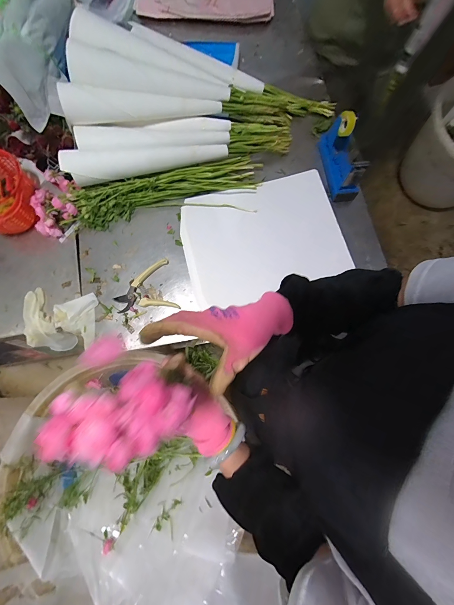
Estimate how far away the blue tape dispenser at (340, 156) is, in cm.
68.6
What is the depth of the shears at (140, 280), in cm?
66.2
